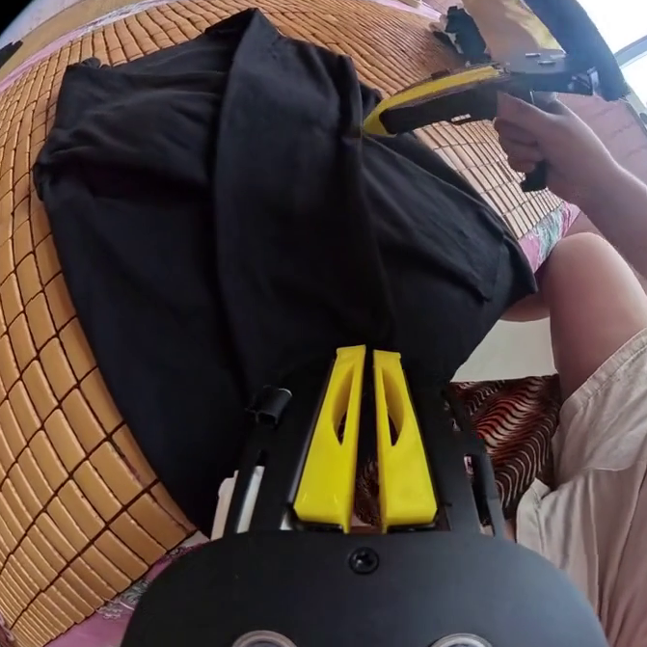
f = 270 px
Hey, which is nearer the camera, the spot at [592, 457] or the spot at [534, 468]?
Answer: The spot at [592, 457].
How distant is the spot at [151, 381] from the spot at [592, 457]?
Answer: Around 502 millimeters.
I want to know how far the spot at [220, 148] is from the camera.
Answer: Around 223 millimeters.
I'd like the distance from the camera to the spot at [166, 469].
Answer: Around 167 millimeters.
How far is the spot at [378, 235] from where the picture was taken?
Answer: Around 259 millimeters.
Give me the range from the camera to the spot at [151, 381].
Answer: Around 181 millimeters.
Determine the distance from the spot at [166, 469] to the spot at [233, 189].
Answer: Around 231 millimeters.
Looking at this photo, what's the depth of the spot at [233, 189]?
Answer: Around 226 millimeters.
